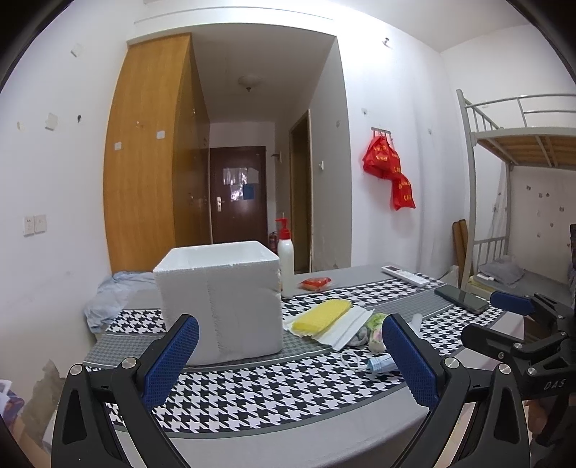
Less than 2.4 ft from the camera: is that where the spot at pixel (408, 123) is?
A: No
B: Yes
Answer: A
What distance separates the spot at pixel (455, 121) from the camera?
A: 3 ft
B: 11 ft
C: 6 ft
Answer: C
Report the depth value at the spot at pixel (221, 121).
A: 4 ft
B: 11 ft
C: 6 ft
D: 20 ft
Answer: B
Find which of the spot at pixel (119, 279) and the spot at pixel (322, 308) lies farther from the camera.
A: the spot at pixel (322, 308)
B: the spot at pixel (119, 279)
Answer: B
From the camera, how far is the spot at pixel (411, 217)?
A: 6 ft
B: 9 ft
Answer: A
